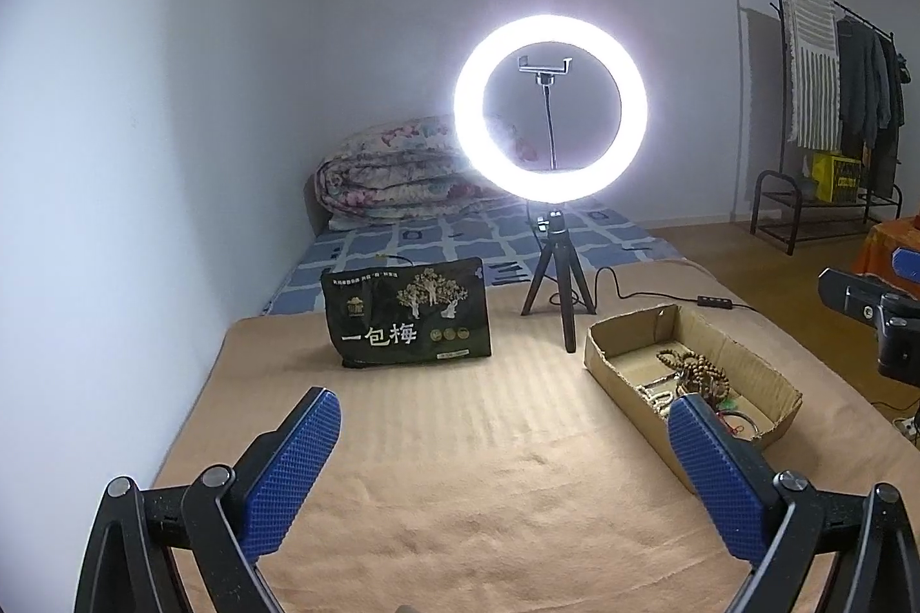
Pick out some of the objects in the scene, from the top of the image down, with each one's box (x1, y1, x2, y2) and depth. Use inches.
ring light: [454, 14, 648, 204]; 21.4 in
folded floral quilt: [314, 116, 537, 230]; 48.9 in
black snack bag: [321, 257, 491, 367]; 21.9 in
cardboard box: [585, 305, 802, 492]; 21.6 in

